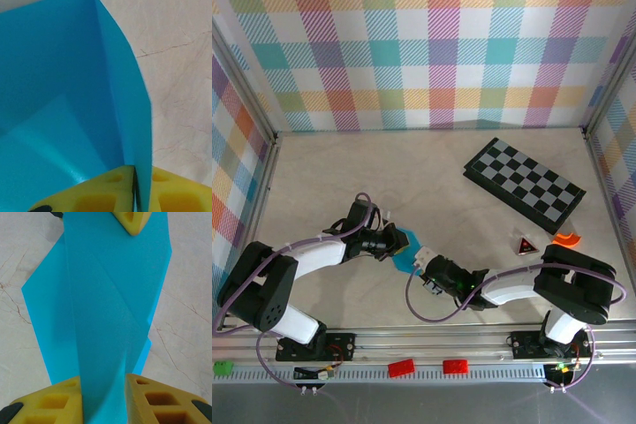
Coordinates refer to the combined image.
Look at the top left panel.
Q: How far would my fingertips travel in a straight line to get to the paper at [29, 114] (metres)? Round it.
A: 0.05 m.
